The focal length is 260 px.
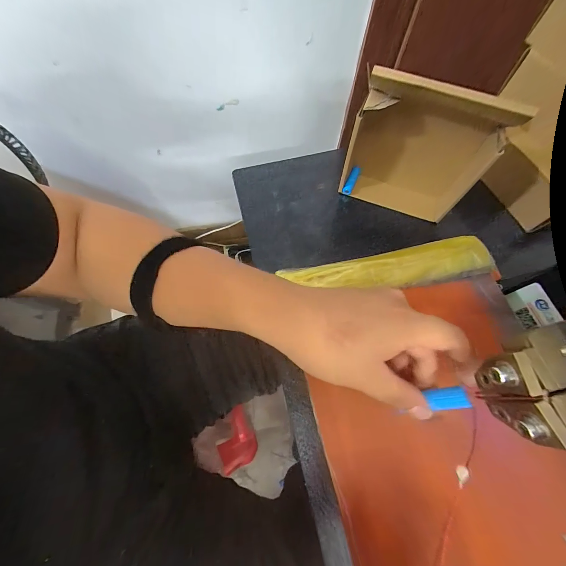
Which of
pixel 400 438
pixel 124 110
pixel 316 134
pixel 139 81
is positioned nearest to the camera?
pixel 400 438

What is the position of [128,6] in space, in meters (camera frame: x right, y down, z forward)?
(-0.196, -0.352, 0.334)

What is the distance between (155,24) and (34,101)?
39.3cm

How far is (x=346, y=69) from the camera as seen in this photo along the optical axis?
66.1cm

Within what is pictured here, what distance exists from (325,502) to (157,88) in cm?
68.5

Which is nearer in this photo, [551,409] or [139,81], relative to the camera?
[551,409]

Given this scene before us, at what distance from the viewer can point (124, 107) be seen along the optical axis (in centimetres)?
54.2

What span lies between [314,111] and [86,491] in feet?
3.03

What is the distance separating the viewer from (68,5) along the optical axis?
1.227 feet

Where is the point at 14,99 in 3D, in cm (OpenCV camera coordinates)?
(-54.4, -37.3, 53.2)

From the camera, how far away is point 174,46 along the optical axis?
386 mm

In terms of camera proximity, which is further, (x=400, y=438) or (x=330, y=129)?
(x=330, y=129)

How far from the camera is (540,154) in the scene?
37.7cm

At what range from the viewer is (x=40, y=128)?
1.933 feet

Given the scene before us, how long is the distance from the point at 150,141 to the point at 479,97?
2.125ft

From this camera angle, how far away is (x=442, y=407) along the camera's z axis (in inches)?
7.37

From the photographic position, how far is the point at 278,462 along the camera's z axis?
0.88m

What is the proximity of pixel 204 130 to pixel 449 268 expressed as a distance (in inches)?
23.42

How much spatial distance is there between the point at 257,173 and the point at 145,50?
244mm

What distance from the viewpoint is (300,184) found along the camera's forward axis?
43.9cm

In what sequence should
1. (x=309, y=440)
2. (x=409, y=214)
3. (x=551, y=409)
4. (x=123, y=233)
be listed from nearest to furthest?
(x=551, y=409)
(x=123, y=233)
(x=309, y=440)
(x=409, y=214)

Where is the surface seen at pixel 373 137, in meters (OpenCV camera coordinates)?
(0.130, -0.208, 0.376)

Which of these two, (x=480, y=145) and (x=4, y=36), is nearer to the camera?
(x=480, y=145)
